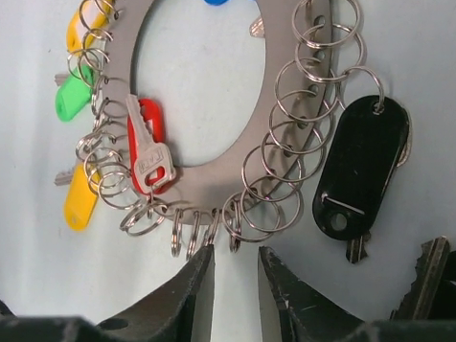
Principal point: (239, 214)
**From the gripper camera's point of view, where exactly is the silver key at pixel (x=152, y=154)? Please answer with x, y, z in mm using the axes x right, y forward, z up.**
(-42, 184, 29)

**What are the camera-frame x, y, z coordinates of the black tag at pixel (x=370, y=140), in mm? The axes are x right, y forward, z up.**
(42, 119, 24)

